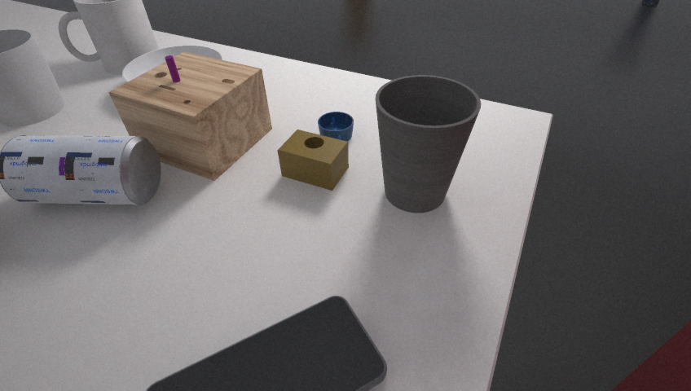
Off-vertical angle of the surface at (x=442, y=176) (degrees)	7°
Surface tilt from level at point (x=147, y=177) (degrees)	90°
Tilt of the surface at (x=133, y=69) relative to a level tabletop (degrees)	73°
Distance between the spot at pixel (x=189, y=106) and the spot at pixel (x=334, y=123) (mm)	174 mm
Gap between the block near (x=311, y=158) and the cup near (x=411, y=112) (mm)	43 mm
